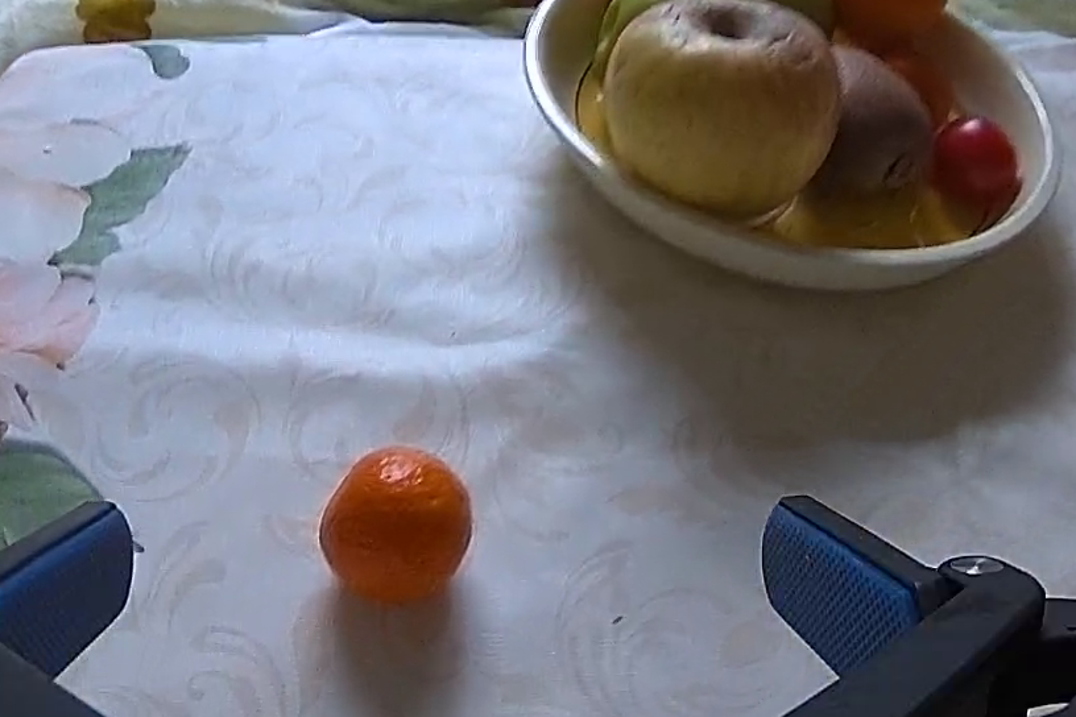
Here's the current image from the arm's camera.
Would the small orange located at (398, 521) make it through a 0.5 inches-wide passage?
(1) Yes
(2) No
2
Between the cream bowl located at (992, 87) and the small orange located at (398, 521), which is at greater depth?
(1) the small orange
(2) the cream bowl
2
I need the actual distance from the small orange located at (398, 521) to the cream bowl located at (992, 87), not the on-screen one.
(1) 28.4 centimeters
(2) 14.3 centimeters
1
